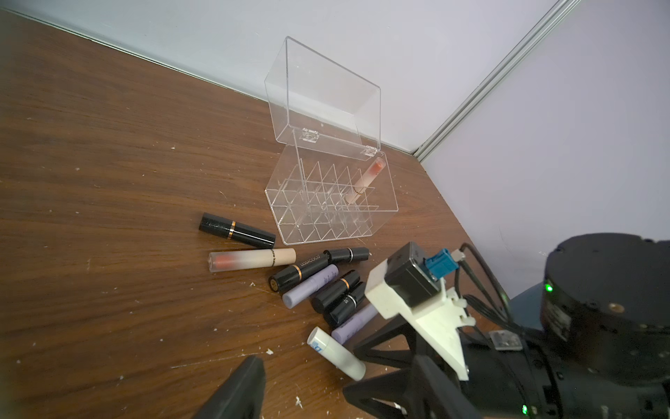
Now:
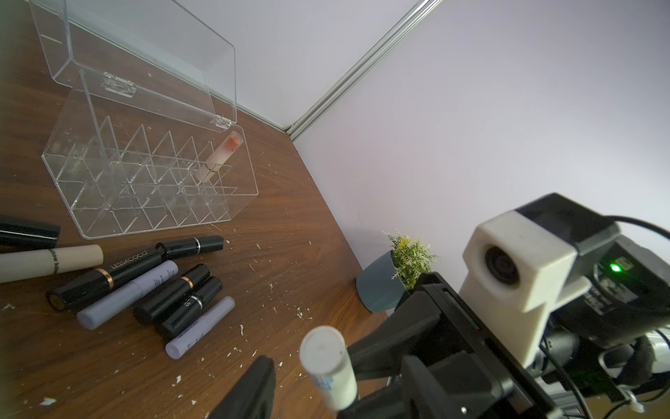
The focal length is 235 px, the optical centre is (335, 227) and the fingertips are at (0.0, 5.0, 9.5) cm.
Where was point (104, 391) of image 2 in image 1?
[296, 355]
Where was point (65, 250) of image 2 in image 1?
[278, 250]
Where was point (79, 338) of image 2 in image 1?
[283, 312]
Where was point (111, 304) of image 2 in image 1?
[300, 292]
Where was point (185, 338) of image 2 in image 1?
[345, 330]
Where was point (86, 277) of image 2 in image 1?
[288, 270]
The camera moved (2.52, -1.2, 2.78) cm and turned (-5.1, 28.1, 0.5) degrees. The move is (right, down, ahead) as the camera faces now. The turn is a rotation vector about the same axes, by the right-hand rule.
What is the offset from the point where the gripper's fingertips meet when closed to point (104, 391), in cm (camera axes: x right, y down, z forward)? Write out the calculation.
Match in image 1: (296, 355)
Lens distortion: small
Without the rotation = (296, 355) rotated by (5.1, -28.1, -0.5) degrees = (162, 356)
Parallax in x = 162 - 104 = 58 px
Pixels from centre = 162 - 335 = -173 px
Depth = (focal length × move right - pixels from centre × move ahead) / parallax = (235 × 2.52 - (-173) × 2.78) / 58 = (592.2 - (-480.94)) / 58 = 1073.14 / 58 = 18.5 cm
Right of the camera ≈ -18.4 cm
Down from the camera ≈ 12.1 cm
From the fingertips = (right, down, depth) - fingertips = (-18.4, 12.1, 18.5) - (0.0, 5.0, 9.5) = (-18.4, 7.1, 9.0) cm
Is that point where the fingertips would close? no
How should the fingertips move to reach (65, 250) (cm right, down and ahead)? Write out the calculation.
Match in image 1: (278, 250)
Lens distortion: small
Without the rotation = (278, 250) rotated by (5.1, -28.1, -0.5) degrees = (126, 234)
Parallax in x = 126 - 65 = 61 px
Pixels from centre = 126 - 335 = -209 px
Depth = (focal length × move right - pixels from centre × move ahead) / parallax = (235 × 2.52 - (-209) × 2.78) / 61 = (592.2 - (-581.02)) / 61 = 1173.22 / 61 = 19.2 cm
Right of the camera ≈ -22.1 cm
Down from the camera ≈ 1.7 cm
From the fingertips = (right, down, depth) - fingertips = (-22.1, 1.7, 19.2) - (0.0, 5.0, 9.5) = (-22.1, -3.3, 9.7) cm
Is that point where the fingertips would close? no
